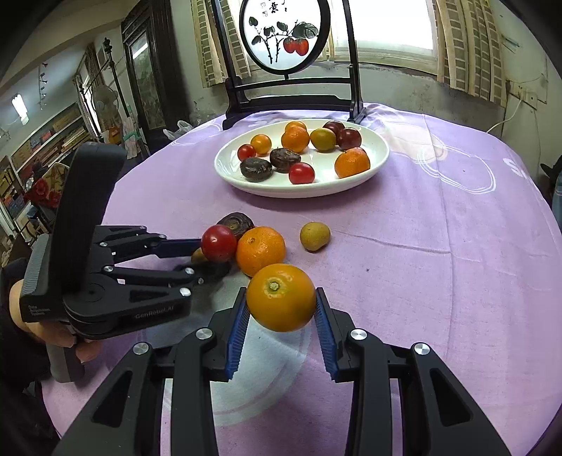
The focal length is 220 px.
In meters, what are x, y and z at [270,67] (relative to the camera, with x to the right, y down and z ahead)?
(-0.030, -0.442, 0.428)

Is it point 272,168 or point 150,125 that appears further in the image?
point 150,125

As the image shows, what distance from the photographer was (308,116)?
1.543ft

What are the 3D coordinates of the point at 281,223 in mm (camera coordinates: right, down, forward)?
(0, -16, 228)

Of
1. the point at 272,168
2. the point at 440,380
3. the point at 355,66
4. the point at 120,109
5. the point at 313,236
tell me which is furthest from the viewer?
the point at 120,109

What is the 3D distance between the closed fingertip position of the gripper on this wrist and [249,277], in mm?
65

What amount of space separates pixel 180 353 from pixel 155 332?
129 mm

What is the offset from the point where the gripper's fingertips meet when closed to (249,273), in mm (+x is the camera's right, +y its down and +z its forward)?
(-27, -9, 41)

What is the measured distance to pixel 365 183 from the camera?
255 millimetres

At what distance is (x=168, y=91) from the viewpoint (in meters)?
1.131

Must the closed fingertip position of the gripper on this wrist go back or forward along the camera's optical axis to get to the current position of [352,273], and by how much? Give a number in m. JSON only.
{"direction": "forward", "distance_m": 0.044}

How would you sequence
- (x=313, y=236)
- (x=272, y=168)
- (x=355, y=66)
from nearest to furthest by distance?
(x=313, y=236), (x=272, y=168), (x=355, y=66)

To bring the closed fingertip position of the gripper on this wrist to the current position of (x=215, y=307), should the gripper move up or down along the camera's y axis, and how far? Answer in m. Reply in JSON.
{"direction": "down", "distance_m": 0.021}

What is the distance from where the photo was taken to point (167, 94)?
1.134 metres

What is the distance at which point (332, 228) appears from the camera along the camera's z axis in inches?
8.35

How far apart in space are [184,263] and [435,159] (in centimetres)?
38.9

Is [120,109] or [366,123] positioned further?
[120,109]

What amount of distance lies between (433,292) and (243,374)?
162 millimetres

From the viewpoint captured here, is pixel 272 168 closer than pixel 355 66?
Yes

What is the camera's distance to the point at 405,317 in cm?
13.7

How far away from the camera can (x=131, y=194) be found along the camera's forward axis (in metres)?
0.351

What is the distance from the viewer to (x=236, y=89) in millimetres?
494

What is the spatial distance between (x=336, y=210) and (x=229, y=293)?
0.139 m

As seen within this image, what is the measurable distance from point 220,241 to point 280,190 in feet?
0.274

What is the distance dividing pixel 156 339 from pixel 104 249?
8.8cm

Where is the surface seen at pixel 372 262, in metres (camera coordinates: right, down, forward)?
(0.079, 0.021, 0.177)

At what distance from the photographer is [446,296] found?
13.7 cm
